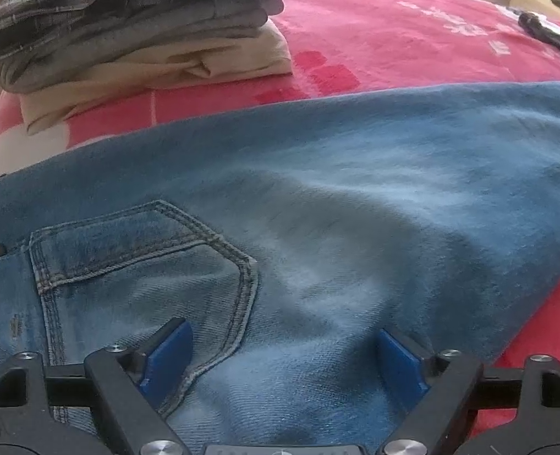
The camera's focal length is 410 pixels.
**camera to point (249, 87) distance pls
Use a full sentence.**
Point (249, 87) appears at a camera distance of 31 cm.

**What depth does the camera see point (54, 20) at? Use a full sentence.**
Point (54, 20) has a depth from the camera of 22 cm.

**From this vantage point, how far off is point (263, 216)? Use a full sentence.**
Point (263, 216) sits 19 cm from the camera.

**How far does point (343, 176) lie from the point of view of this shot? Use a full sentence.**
The z-distance from the camera to point (343, 176) is 22 cm.

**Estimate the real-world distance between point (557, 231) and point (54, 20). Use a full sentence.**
The distance separating point (557, 231) and point (54, 20) is roughly 34 cm.

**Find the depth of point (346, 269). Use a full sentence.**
From the viewpoint of this photo, point (346, 269) is 17 cm away.

